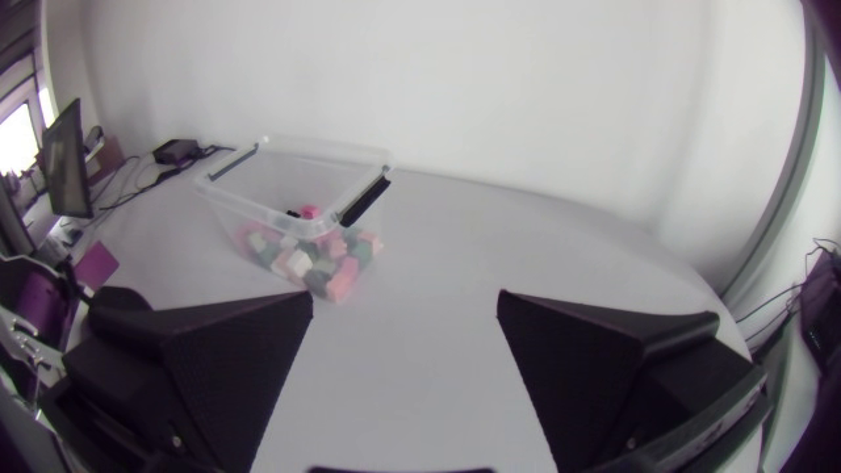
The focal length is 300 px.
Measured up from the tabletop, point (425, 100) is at 181 mm.
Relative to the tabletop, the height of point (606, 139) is 165 mm.
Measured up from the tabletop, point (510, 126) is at 146 mm.
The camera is 359 mm above the tabletop.
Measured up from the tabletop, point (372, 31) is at 339 mm.
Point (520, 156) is 81 mm above the tabletop.
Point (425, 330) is 0 mm above the tabletop.
